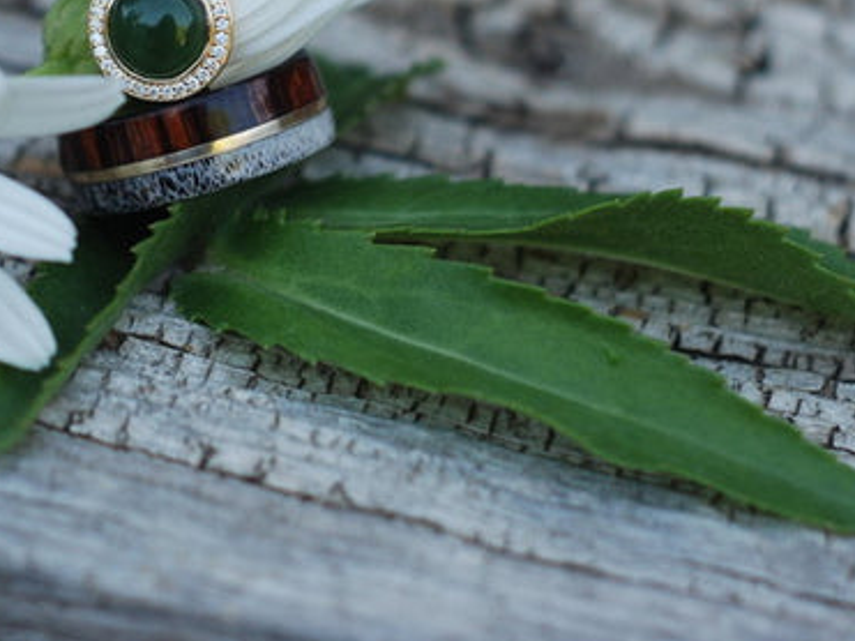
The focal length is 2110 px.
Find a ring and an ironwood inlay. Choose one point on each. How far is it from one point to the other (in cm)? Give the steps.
Ring: at (201, 141), depth ≈ 17.4 cm
Ironwood inlay: at (192, 118), depth ≈ 17.4 cm
Offset across the image ≈ 0.2 cm
Depth offset = 17.4 − 17.4 = 0.0 cm
Distance = √(offset across the image² + depth offset²) = √(0.2² + 0.0²) = 0.2 cm
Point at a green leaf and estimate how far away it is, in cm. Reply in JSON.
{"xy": [515, 363], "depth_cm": 16.3}
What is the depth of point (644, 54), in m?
0.22
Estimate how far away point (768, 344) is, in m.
0.18
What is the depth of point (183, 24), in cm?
17.2
